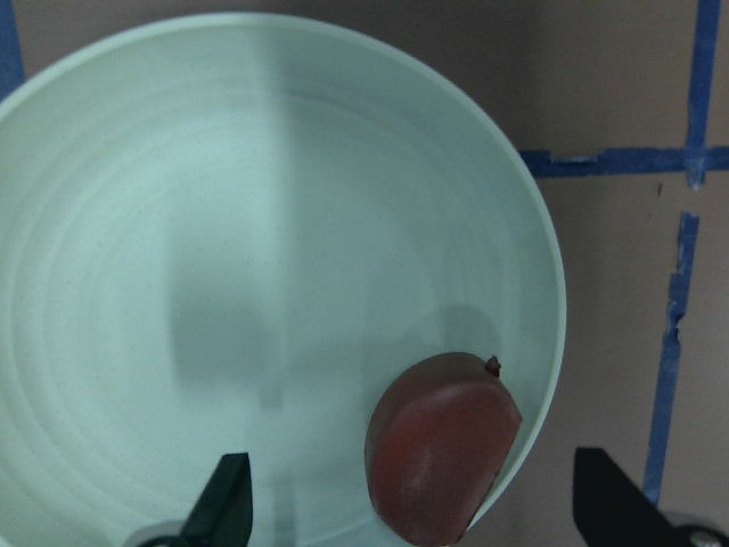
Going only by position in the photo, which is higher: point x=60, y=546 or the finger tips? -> The finger tips.
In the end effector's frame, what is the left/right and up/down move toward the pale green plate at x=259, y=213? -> 1.9 inches to the left, 3.0 inches up.
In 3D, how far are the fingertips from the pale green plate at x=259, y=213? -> About 3.6 inches.
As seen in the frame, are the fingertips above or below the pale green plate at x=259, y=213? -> Below.
